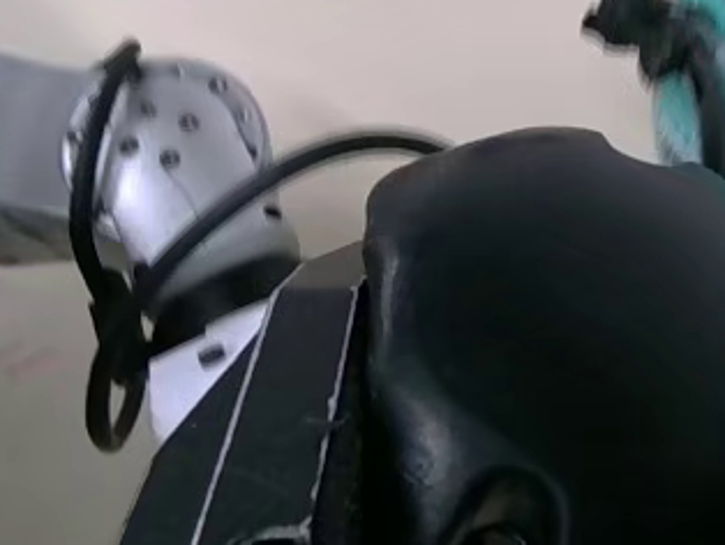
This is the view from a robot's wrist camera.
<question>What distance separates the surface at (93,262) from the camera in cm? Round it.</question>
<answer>26</answer>
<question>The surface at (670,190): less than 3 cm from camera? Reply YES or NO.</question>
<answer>NO</answer>
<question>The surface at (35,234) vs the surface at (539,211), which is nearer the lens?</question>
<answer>surface at (539,211)</answer>
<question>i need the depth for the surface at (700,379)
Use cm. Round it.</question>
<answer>6</answer>
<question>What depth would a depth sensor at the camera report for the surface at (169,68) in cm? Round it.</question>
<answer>27</answer>
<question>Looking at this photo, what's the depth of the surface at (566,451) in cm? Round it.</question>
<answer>6</answer>
